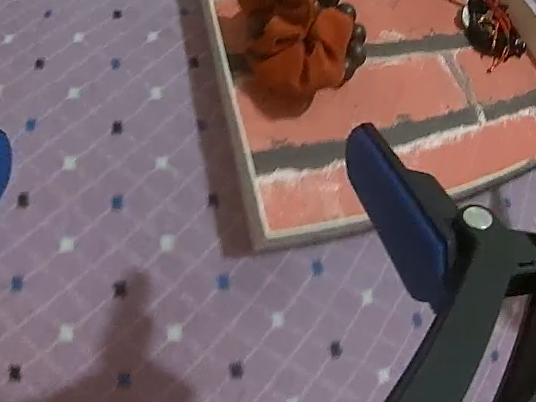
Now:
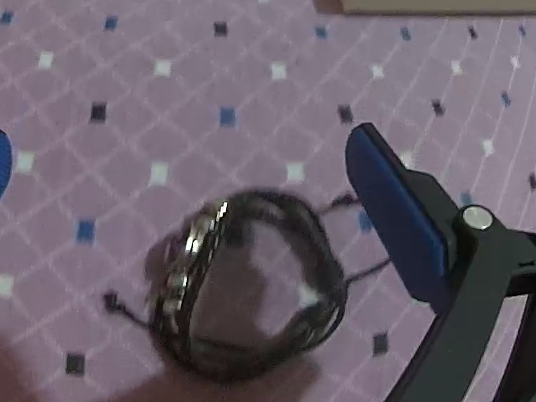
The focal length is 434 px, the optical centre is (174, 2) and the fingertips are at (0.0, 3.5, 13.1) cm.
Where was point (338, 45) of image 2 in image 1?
[241, 295]
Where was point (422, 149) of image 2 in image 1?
[310, 392]
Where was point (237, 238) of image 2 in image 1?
out of view
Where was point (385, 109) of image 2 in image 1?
[278, 361]
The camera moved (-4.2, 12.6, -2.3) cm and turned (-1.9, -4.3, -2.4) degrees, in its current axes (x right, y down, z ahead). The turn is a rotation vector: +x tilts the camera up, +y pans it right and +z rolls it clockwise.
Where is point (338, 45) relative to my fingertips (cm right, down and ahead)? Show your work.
In image 1: (241, 295)
Lens distortion: too large to triangulate
Depth by eye: about 21.0 cm
Right of the camera: about 8.4 cm
Down from the camera: about 2.2 cm
From the fingertips = (right, down, depth) - fingertips = (8.4, 2.2, 21.0) - (0.0, 3.5, 13.1) = (8.4, -1.3, 7.9) cm
Would closing now pinch that exact spot? no
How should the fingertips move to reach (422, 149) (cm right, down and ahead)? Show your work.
In image 1: (310, 392)
Lens distortion: too large to triangulate
Depth by eye: about 16.5 cm
Right of the camera: about 11.2 cm
Down from the camera: about 6.6 cm
From the fingertips = (right, down, depth) - fingertips = (11.2, 6.6, 16.5) - (0.0, 3.5, 13.1) = (11.2, 3.1, 3.4) cm
Would closing now pinch that exact spot? no
